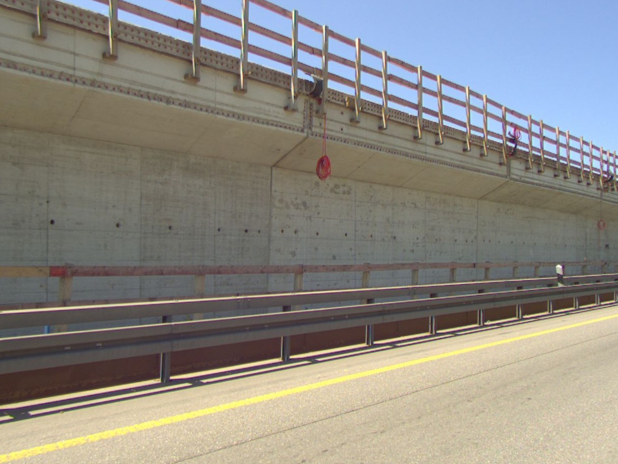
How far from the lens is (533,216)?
2285 centimetres

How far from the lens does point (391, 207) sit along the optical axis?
15662mm

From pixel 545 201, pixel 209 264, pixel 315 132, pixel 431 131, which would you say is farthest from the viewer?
pixel 545 201

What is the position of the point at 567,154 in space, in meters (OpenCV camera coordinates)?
(10.00, -2.89, 22.71)

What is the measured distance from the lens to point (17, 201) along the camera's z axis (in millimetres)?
8037

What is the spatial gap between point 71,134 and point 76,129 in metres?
0.14

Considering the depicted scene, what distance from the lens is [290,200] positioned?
1264 cm

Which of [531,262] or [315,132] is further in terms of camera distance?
[531,262]

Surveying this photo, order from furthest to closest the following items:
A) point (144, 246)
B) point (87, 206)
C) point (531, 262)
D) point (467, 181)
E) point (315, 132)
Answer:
1. point (531, 262)
2. point (467, 181)
3. point (315, 132)
4. point (144, 246)
5. point (87, 206)

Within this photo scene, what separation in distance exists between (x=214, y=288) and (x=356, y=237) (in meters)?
4.85

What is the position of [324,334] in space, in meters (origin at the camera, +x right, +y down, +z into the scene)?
(0.24, 1.65, 9.09)

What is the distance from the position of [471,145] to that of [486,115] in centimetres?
125

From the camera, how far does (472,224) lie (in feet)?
63.1

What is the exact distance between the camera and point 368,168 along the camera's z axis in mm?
14202

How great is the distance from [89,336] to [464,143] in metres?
12.2

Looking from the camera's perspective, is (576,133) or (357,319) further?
(576,133)

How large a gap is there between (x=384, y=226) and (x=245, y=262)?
526cm

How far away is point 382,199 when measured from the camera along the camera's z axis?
1537 cm

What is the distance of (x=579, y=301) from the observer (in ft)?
54.3

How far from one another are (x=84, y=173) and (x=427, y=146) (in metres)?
9.53

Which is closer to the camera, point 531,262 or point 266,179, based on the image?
point 266,179

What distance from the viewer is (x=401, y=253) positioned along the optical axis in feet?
52.3

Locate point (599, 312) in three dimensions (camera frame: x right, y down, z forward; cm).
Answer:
(731, 199, 1476)
